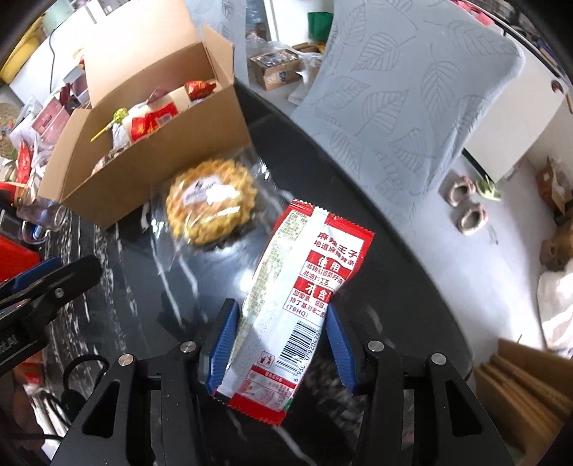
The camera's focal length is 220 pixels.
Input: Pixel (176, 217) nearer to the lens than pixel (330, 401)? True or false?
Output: false
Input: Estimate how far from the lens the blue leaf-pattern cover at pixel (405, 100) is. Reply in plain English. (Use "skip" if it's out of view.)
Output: The depth of the blue leaf-pattern cover at pixel (405, 100) is 322 millimeters.
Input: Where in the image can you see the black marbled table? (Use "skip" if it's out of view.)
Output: (376, 251)
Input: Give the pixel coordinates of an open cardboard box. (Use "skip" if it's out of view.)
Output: (150, 172)
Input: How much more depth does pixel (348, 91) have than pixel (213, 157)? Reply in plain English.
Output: The offset in depth of pixel (348, 91) relative to pixel (213, 157) is 190 millimeters.
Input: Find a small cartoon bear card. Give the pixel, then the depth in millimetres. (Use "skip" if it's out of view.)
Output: skip
